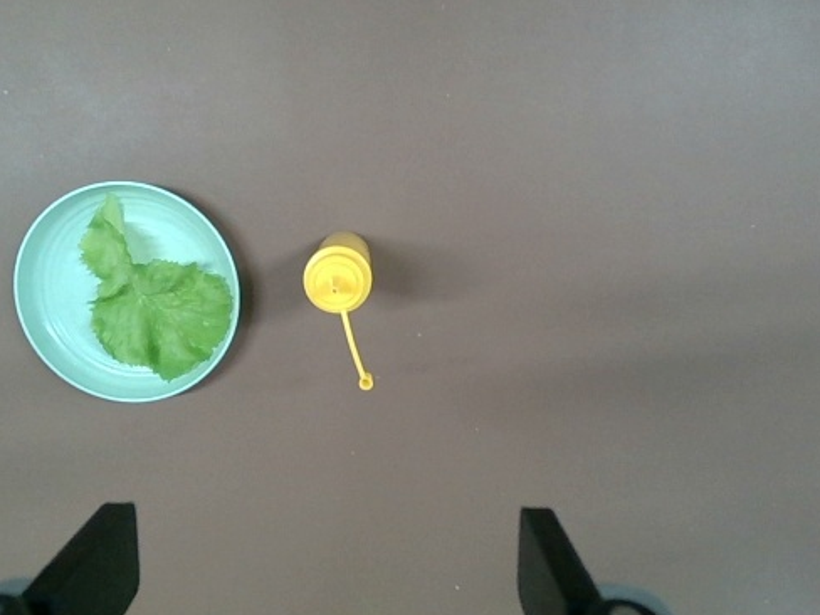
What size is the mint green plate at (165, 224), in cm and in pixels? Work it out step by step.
Real span ≈ 19.8 cm
Opposite edges: (14, 292), (239, 292)
Apparent span = 239 - 14 = 225 px
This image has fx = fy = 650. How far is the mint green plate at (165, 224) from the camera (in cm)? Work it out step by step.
Depth = focal length * real span / apparent span = 650 * 19.8 / 225 = 57.2 cm
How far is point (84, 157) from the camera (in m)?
0.572
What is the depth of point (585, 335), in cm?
60.7
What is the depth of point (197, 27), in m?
0.552
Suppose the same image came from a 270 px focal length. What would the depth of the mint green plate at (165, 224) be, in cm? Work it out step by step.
Depth = focal length * real span / apparent span = 270 * 19.8 / 225 = 23.8 cm
